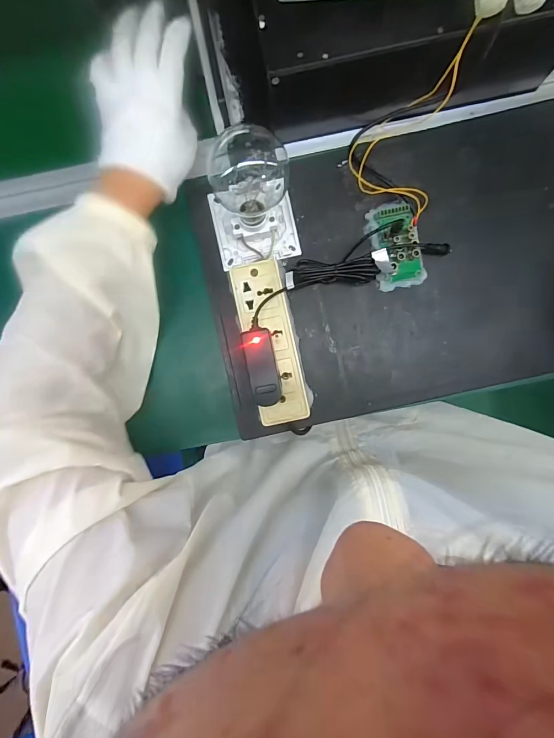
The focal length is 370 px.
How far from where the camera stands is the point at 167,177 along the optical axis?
0.350m

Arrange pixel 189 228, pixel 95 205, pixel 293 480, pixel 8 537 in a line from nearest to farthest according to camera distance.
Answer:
pixel 8 537 < pixel 95 205 < pixel 293 480 < pixel 189 228

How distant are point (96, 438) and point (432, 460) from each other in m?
0.348

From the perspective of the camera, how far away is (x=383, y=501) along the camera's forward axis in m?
0.289

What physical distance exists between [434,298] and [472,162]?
0.526 ft

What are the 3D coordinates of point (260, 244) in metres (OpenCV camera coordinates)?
(-0.018, -0.139, 0.410)

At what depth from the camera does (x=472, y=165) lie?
41.5 cm

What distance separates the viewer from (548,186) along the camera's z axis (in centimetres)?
41.0

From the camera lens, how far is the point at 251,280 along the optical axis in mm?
386

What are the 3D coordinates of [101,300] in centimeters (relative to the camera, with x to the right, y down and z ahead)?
(-15.1, -5.9, 31.6)

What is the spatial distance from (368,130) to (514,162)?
0.560ft

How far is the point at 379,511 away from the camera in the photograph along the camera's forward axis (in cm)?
28.3

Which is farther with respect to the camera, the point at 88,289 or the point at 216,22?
the point at 216,22

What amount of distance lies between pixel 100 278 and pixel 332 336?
0.779 ft

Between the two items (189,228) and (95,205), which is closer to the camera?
(95,205)

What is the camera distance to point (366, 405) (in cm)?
40.9

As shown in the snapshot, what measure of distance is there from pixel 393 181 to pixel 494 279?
0.159 m

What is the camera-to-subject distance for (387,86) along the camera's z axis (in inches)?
18.56

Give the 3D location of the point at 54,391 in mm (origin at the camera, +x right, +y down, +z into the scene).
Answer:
(-174, 17, 288)

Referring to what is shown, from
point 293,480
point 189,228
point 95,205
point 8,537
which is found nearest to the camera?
point 8,537

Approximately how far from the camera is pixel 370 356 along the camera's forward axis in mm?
408

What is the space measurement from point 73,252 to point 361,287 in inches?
11.20

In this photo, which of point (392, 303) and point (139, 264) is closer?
point (139, 264)
